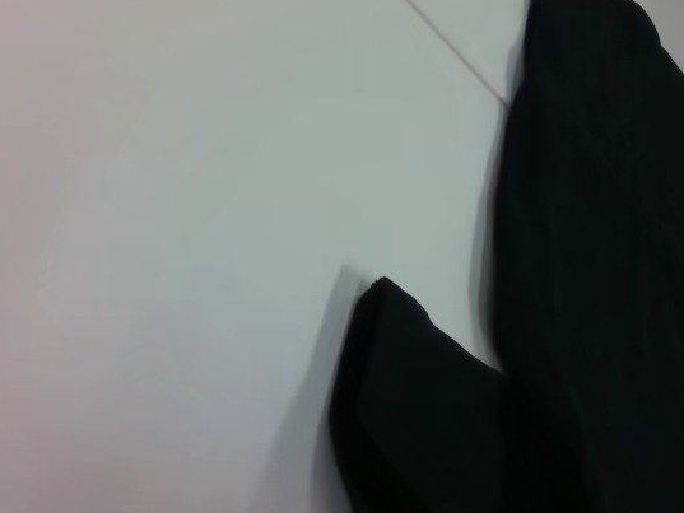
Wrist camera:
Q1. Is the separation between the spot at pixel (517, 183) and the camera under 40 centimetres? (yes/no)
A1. yes

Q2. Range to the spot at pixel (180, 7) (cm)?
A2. about 23.1 centimetres

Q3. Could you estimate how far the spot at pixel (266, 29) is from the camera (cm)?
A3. about 25.7 centimetres

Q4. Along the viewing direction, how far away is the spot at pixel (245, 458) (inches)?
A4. about 7.2 inches

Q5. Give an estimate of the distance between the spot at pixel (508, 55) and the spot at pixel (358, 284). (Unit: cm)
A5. about 19.9 centimetres

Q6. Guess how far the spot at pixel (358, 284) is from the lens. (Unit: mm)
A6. about 239 millimetres

